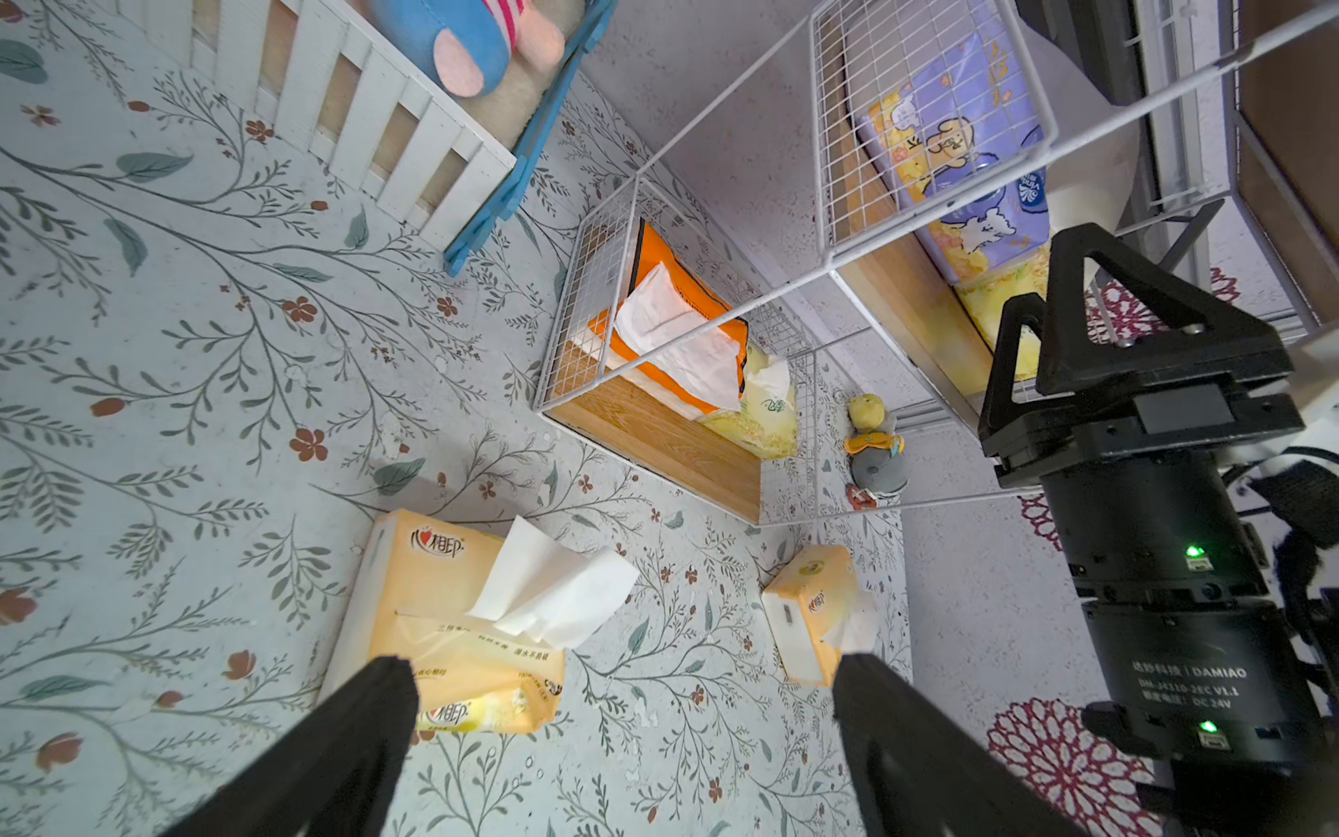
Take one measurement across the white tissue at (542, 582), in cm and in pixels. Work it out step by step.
True size ≈ 6.9 cm
Endpoints: (496, 560), (609, 616)
Size in the image = sqrt((609 - 496)^2 + (616 - 560)^2) = 126 px
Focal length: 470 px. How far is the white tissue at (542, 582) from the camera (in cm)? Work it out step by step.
Distance from the camera = focal length * true size / size in the image = 470 * 6.9 / 126 = 25.7 cm
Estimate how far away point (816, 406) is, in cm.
63.2
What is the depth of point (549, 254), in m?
0.411
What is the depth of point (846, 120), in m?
0.252
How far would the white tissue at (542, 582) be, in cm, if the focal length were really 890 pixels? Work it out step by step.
Distance from the camera = focal length * true size / size in the image = 890 * 6.9 / 126 = 48.7 cm
